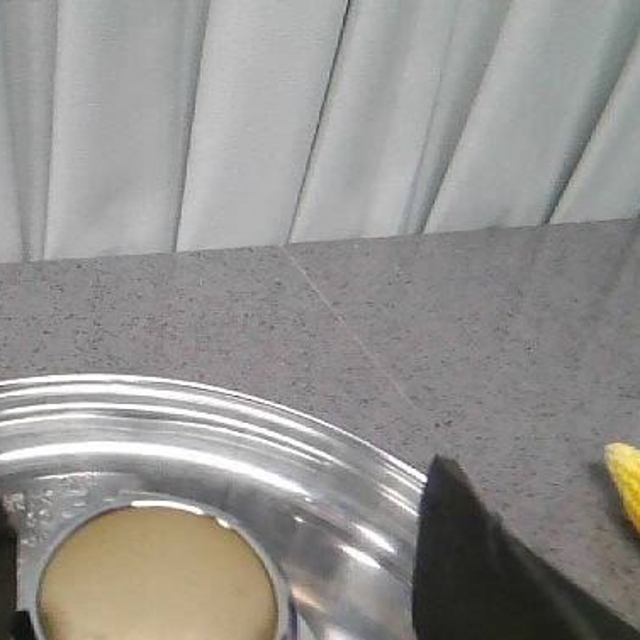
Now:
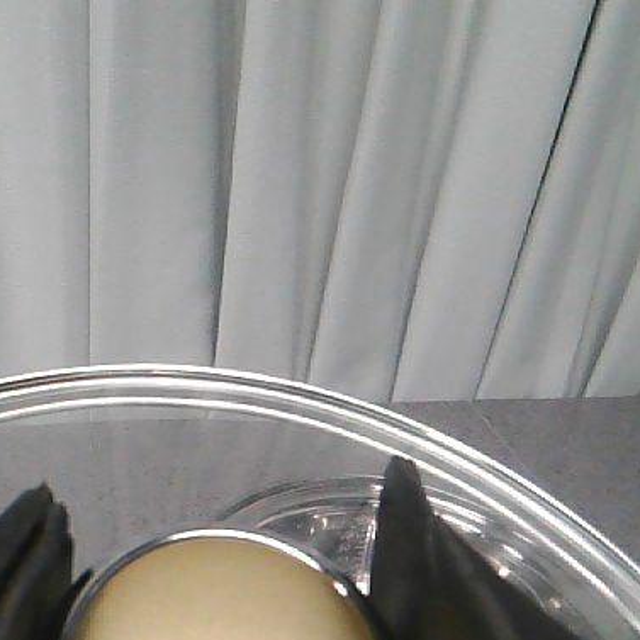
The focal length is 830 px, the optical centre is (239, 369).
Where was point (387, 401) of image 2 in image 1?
[170, 251]
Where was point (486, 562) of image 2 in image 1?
on the gripper
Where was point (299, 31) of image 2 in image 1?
out of view
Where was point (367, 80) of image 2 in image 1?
out of view
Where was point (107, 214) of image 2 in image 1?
out of view
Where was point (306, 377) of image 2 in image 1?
[43, 219]
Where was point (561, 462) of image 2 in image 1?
[400, 324]
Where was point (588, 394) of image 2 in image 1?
[429, 230]
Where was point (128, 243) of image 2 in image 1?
out of view
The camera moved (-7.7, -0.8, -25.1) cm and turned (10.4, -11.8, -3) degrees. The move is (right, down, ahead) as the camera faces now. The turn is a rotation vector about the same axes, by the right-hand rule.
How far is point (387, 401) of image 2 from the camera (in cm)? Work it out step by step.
Same point in image 1: (170, 251)
Lens distortion: small
With the camera's turn undone = (170, 251) rotated by (-10.4, 11.8, 3) degrees = (344, 404)
Disparity in x = 344 − 387 = -43 px
Pixels from centre = 344 − 239 = 105 px
Depth = (focal length × move right − pixels from centre × move ahead) / disparity = (830 × (-7.7) − 105 × (-25.1)) / (-43) = (-6391 − (-2635.5)) / (-43) = -3755.5 / (-43) = 87.3 cm
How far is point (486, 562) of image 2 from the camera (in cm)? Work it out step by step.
Same point in image 1: it moves with the camera, so can't triangulate
Depth by eye ≈ 9.7 cm
